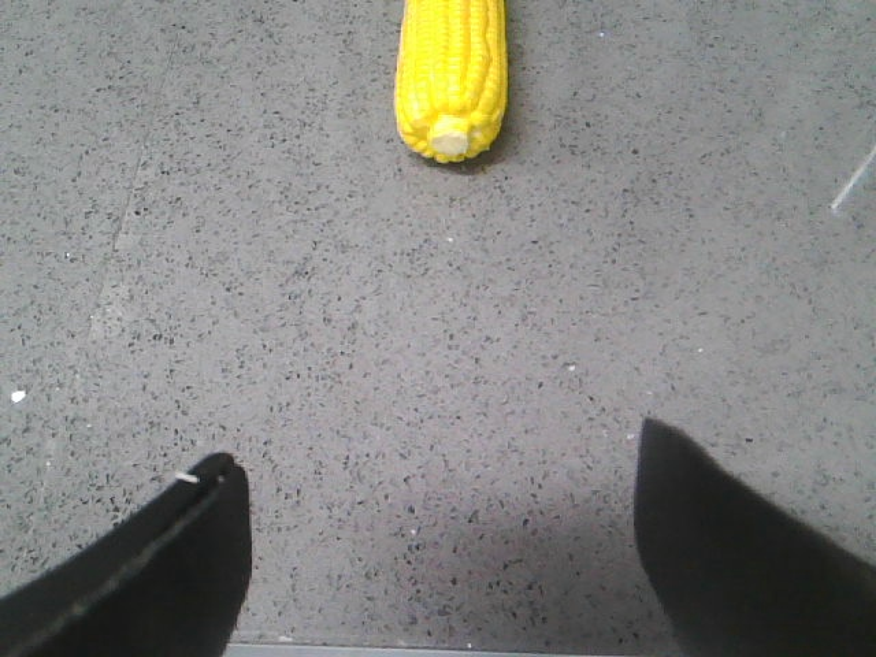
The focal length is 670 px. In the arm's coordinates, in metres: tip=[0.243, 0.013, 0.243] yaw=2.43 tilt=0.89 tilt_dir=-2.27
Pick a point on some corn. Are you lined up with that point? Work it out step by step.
Corn: at (452, 74)
Going straight down, the gripper lands at: (460, 603)
Gap right in the image ≈ 0.004 m
Gap up in the image ≈ 0.203 m
Image right, in the arm's axes = (cos(yaw), sin(yaw)) = (cos(2.43), sin(2.43)) = (-0.757, 0.653)
Image up, in the arm's axes = (-sin(yaw), cos(yaw)) = (-0.653, -0.757)
Move = gap right × image right + gap up × image up = 0.004 × (-0.757, 0.653) + 0.203 × (-0.653, -0.757) = (-0.136, -0.151) m
New position = tip + move = (0.243, 0.013) + (-0.136, -0.151) = (0.107, -0.138) m
Distance to move = √((-0.136)² + (-0.151)²) = 0.203 m
Lined up (within 0.02 m)? 0.203 ≥ 0.02, so no
